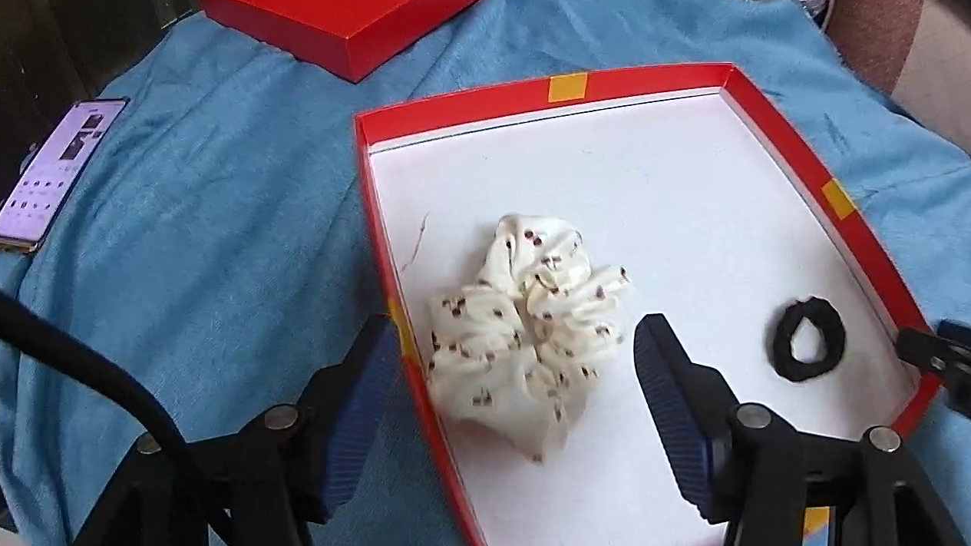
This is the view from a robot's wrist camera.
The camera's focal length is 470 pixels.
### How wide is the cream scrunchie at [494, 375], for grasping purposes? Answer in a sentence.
The true width of the cream scrunchie at [494, 375] is 6 centimeters.

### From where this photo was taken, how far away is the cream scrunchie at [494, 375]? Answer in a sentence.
The range from the camera to the cream scrunchie at [494, 375] is 15 centimeters.

